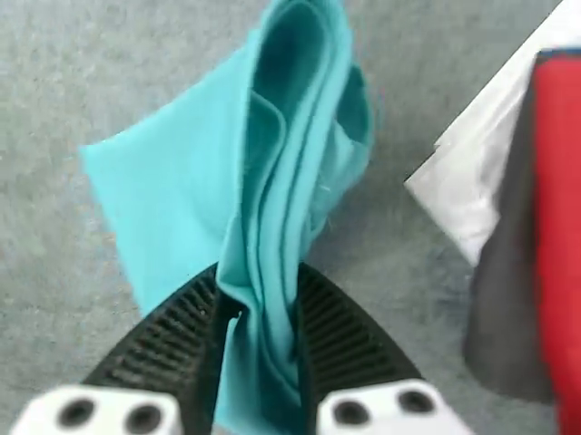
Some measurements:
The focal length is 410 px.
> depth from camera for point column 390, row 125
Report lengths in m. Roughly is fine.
Point column 390, row 125 sits about 0.22m away.
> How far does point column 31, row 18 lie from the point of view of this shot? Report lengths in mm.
245mm.
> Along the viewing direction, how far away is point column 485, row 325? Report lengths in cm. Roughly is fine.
Approximately 18cm.
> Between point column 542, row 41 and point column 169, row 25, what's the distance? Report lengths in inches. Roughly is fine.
8in
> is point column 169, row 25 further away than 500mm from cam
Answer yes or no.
no
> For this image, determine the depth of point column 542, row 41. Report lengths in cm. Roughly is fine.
Estimated at 20cm.
